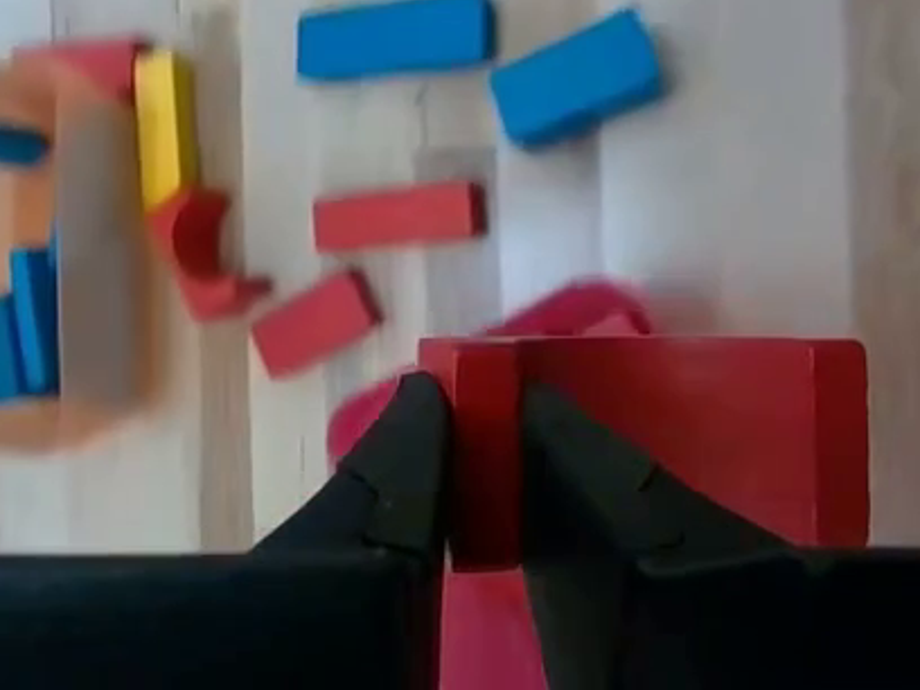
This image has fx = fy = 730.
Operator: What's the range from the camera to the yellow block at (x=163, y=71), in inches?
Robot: I'd say 14.4 in.
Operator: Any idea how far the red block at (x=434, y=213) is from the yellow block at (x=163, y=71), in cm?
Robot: Roughly 16.4 cm in a straight line.
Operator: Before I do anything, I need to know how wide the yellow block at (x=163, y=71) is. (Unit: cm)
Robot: That'd be about 2.9 cm.
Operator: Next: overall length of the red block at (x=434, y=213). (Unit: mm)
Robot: It's 77 mm long.
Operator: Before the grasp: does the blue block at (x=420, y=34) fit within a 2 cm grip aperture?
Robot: Nope
